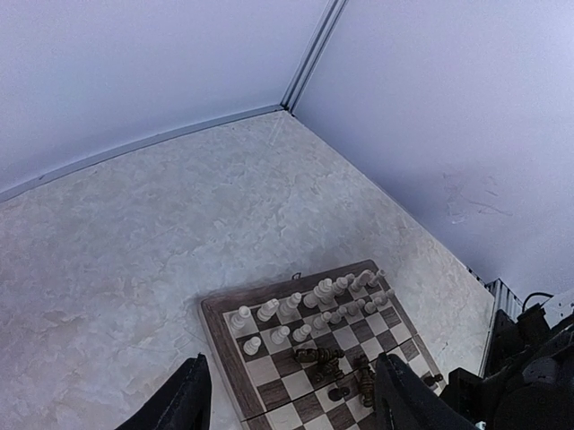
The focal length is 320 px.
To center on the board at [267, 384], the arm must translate left.
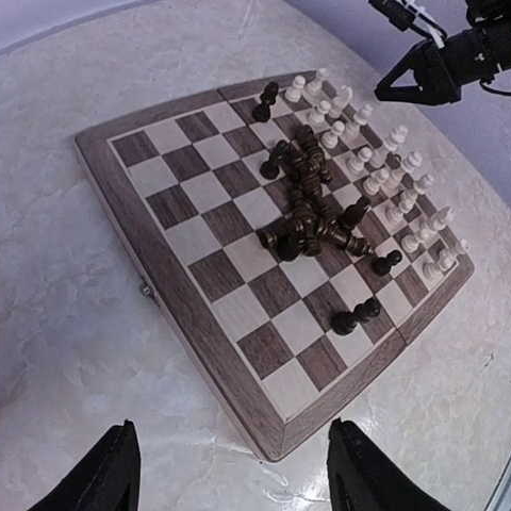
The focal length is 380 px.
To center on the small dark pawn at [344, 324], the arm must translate right.
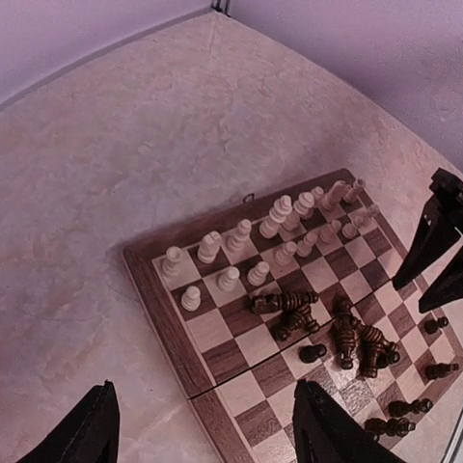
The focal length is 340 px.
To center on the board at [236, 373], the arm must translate right.
